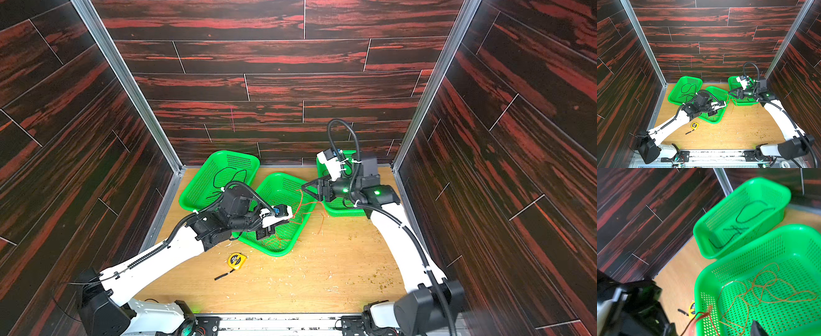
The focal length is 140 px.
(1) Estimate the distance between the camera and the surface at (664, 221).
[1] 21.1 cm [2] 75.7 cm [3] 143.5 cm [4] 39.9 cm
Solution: [2] 75.7 cm
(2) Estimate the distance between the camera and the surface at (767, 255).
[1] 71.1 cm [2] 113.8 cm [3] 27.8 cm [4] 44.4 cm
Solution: [4] 44.4 cm
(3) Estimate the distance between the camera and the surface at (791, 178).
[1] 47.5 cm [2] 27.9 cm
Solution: [1] 47.5 cm
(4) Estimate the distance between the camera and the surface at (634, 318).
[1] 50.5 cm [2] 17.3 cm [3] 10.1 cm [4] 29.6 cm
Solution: [2] 17.3 cm
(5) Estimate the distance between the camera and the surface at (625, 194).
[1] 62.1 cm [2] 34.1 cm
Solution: [1] 62.1 cm
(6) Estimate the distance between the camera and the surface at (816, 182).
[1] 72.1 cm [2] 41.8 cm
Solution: [2] 41.8 cm
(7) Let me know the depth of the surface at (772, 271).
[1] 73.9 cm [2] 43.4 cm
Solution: [2] 43.4 cm
